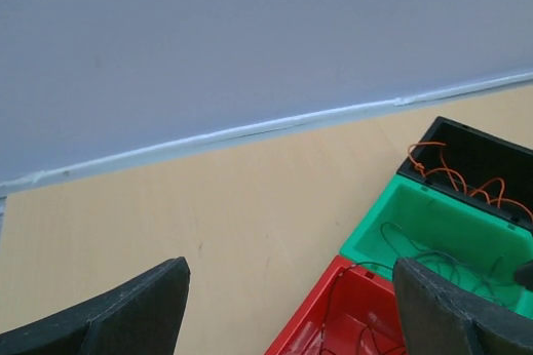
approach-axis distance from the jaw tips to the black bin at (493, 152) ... 10.6 inches
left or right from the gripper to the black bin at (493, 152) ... right
